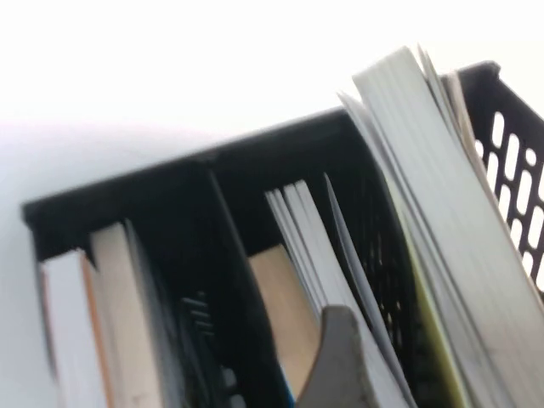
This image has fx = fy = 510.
* **pixel (501, 195) vs pixel (337, 121) farther:** pixel (501, 195)
* **greater camera distance (pixel (26, 304), pixel (500, 166)):** pixel (26, 304)
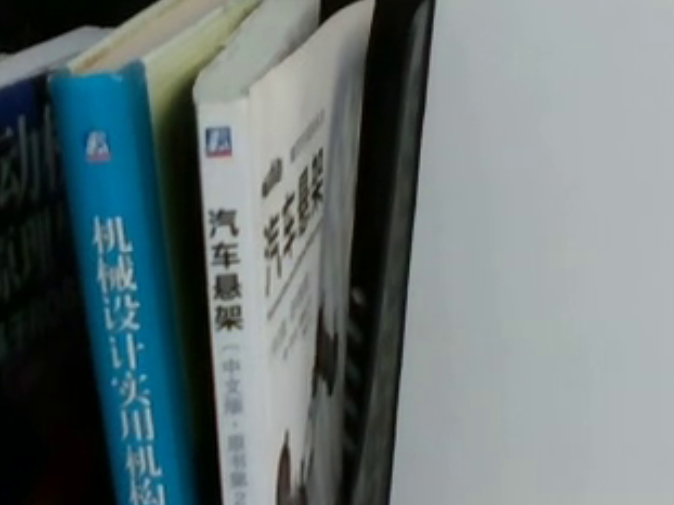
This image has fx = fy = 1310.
* **pixel (263, 337) vs pixel (649, 356) farther:** pixel (649, 356)
* **greater camera distance (pixel (540, 272), pixel (137, 397)):** pixel (540, 272)
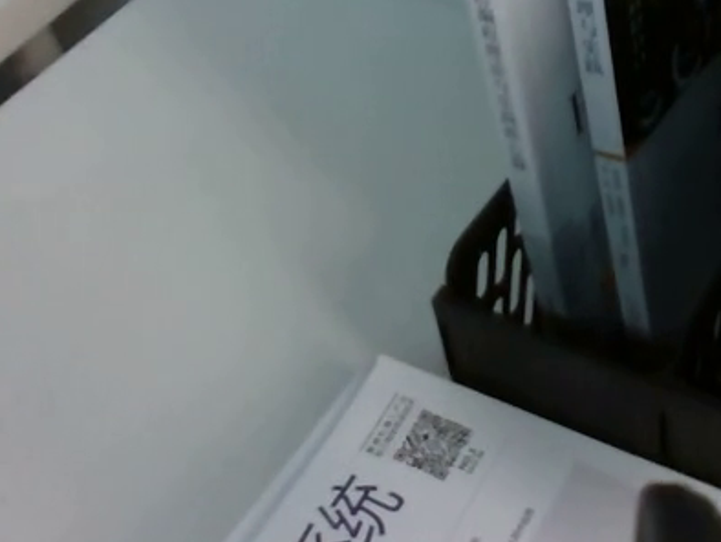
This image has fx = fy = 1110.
* **pixel (240, 390) vs pixel (632, 227) farther:** pixel (240, 390)
* **greater camera distance (pixel (344, 511), pixel (284, 334)):** pixel (284, 334)
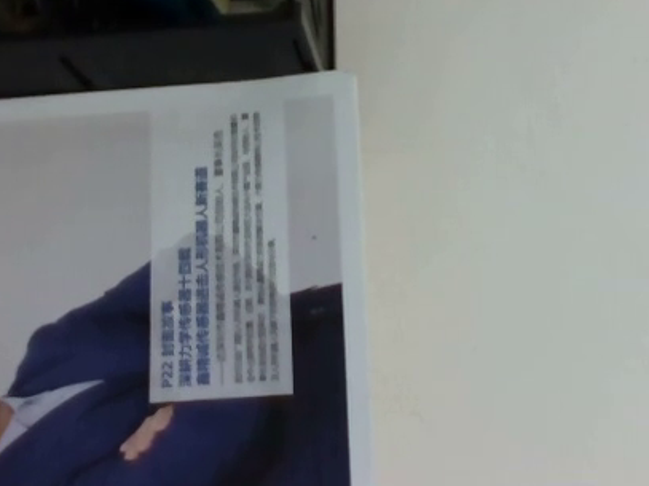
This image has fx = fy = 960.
* **pixel (107, 58) vs pixel (520, 133) farther:** pixel (520, 133)
* **greater camera distance (pixel (298, 273), pixel (448, 161)):** pixel (448, 161)
